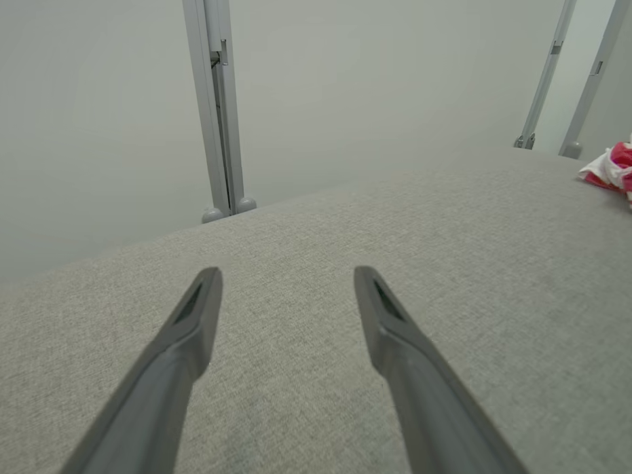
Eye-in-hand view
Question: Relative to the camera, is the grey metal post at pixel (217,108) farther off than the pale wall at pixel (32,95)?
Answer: yes

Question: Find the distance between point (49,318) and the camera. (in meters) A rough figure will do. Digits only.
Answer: 0.19

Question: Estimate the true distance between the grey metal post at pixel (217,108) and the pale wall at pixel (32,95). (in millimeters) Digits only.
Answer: 252

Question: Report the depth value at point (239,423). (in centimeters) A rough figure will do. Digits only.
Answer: 14

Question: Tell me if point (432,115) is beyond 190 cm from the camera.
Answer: no

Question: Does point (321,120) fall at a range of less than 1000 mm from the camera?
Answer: yes

